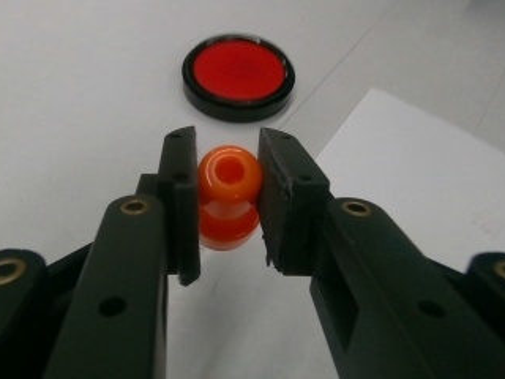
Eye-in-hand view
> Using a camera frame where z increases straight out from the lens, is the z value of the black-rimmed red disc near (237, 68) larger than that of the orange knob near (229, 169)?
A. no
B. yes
B
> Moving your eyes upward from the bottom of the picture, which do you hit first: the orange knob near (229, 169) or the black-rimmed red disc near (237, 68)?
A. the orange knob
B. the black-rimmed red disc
A
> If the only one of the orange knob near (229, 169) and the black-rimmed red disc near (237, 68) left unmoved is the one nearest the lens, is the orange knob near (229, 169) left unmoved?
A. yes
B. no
A
